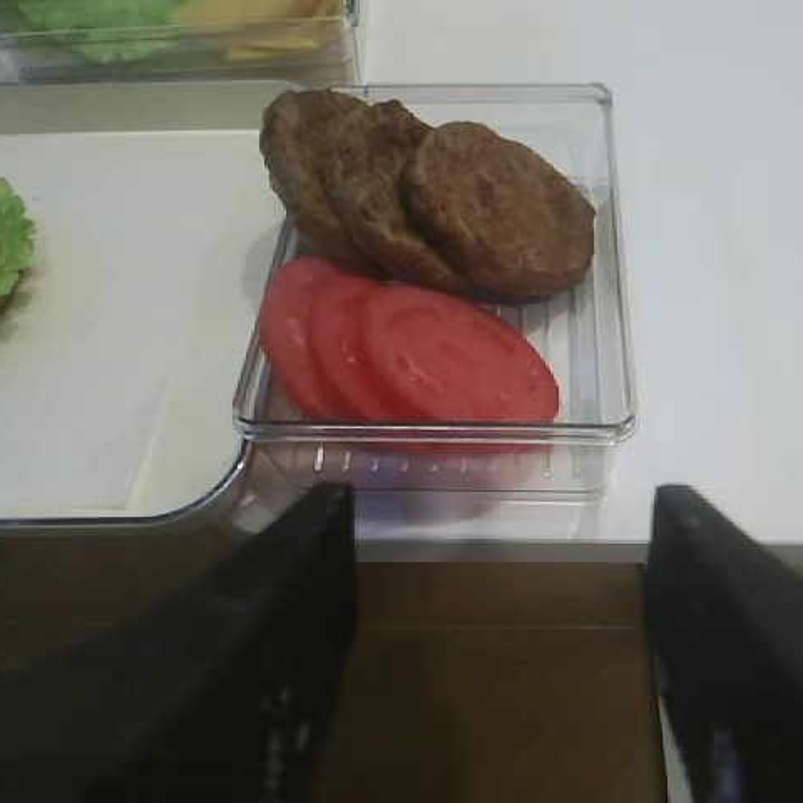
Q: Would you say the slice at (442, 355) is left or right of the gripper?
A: It's left for the slice at (442, 355).
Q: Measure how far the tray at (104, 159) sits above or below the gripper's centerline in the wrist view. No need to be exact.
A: Should be 2 cm up.
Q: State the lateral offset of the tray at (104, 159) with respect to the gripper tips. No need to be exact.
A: 20 cm to the left, more or less.
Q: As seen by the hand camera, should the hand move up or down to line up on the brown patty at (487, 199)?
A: Up, in the image.
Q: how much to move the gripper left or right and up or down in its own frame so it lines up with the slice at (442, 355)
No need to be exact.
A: Go 2 cm to the left and 3 cm down.
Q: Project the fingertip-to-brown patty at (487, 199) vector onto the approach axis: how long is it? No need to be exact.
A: I'd say 25 cm.
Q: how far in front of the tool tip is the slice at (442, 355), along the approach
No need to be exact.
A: 18 cm from the fingertips.
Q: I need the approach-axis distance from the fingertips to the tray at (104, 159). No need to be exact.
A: Close to 34 cm.
